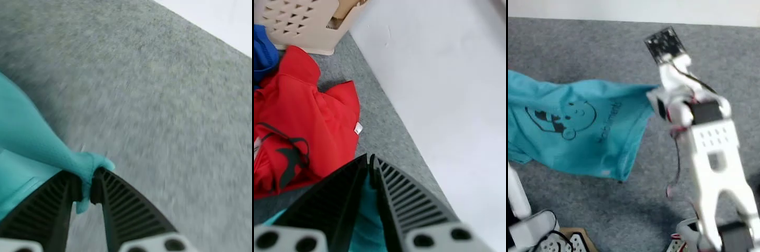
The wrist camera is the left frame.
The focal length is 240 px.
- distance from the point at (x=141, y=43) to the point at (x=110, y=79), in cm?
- 8.0 centimeters
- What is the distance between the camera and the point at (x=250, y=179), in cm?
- 32.6 centimeters
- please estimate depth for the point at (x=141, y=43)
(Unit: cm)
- 35.1 centimeters
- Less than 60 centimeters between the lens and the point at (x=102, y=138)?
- yep
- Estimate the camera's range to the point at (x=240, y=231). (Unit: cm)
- 30.1 centimeters
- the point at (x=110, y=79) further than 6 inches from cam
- yep
